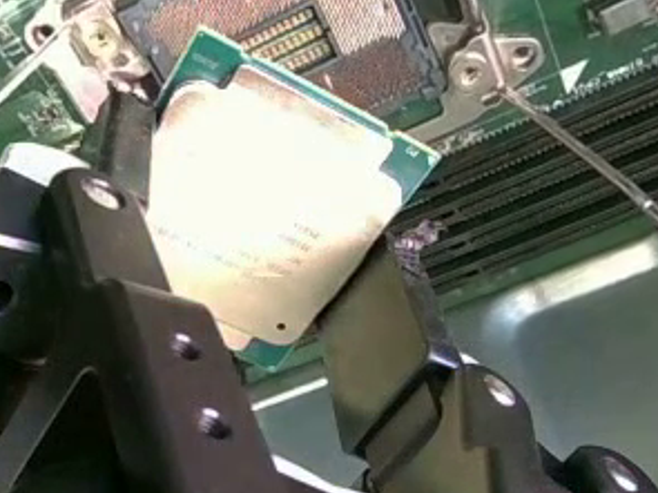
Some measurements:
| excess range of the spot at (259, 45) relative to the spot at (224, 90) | 64 millimeters |
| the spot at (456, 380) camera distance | 123 millimeters |
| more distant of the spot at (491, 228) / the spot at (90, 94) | the spot at (491, 228) |
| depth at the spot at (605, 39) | 212 millimeters |
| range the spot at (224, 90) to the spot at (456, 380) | 56 millimeters |
